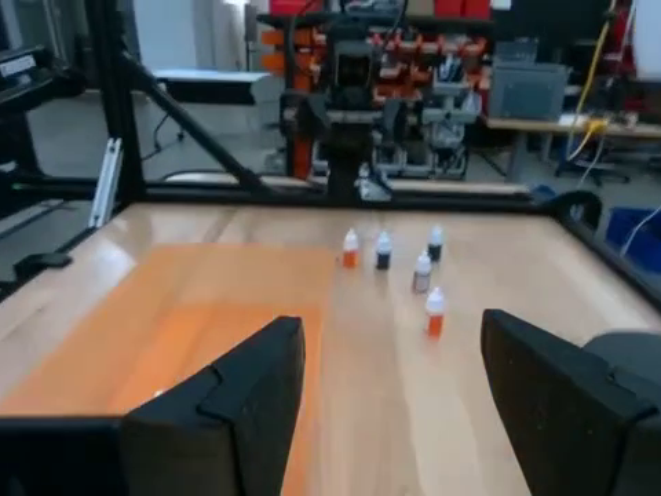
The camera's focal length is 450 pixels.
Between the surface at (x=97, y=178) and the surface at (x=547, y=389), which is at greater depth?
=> the surface at (x=97, y=178)
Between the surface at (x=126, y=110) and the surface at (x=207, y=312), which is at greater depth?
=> the surface at (x=126, y=110)
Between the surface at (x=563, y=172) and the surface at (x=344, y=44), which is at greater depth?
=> the surface at (x=563, y=172)
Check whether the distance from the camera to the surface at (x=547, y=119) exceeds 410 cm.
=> no
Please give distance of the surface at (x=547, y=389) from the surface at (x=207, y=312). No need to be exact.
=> approx. 43 cm
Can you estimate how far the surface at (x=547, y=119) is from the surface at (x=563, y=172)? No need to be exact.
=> approx. 160 cm
